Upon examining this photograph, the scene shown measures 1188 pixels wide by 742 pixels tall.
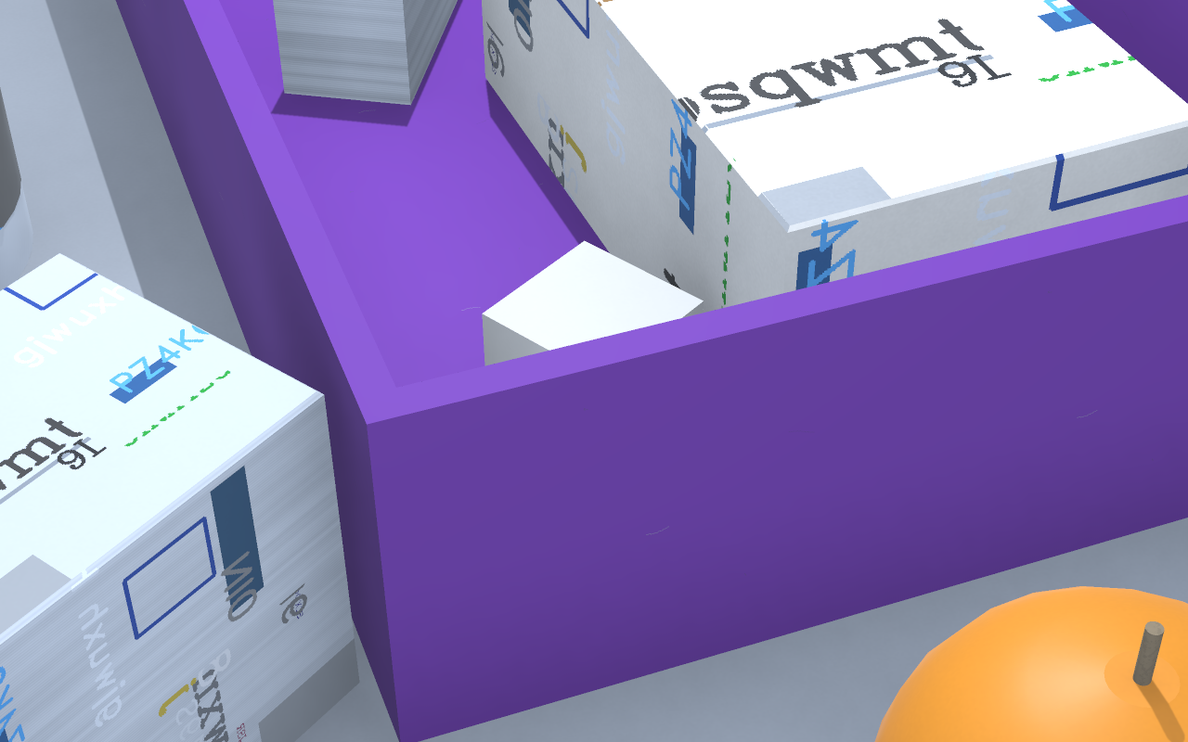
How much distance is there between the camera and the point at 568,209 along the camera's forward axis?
18.41 inches

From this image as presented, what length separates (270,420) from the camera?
31.4 centimetres

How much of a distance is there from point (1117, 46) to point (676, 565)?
0.14m

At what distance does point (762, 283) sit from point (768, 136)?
0.03 meters

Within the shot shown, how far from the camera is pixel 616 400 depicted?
32.0 centimetres

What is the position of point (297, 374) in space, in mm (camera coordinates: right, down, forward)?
(-53, 1, 368)

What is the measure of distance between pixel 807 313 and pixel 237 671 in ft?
0.35

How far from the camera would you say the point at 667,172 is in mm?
407

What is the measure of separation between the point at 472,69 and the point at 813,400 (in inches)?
8.08

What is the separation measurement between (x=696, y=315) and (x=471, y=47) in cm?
21.6

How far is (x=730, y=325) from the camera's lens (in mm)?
322

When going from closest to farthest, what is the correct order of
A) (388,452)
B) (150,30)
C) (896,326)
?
(388,452)
(896,326)
(150,30)

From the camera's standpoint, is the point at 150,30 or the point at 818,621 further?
the point at 150,30

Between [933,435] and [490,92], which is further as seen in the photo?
[490,92]

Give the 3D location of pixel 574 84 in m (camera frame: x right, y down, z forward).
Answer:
(-0.004, -0.062, 0.446)

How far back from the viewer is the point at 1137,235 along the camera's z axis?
340 mm

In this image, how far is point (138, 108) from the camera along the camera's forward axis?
506 millimetres

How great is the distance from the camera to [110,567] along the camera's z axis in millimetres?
293

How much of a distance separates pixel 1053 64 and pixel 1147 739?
0.17 m

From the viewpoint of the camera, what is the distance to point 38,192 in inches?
18.87

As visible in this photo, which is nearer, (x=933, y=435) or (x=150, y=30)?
(x=933, y=435)

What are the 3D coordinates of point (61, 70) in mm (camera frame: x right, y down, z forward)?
(-135, -76, 519)

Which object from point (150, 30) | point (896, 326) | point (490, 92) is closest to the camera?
point (896, 326)
